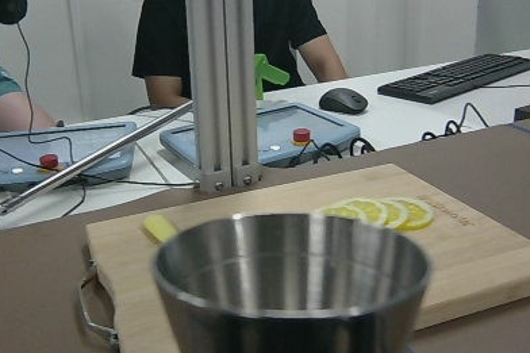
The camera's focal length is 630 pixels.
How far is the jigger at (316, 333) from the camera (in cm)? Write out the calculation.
Physical size: about 6.9 cm
Opposite edges: (175, 333), (410, 333)
Size in the image = 410 - 175 = 235 px
Distance from the camera = focal length * physical size / size in the image = 630 * 6.9 / 235 = 18.5 cm
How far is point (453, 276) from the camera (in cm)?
46.0
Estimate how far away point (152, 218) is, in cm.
56.4
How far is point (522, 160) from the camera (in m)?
0.710
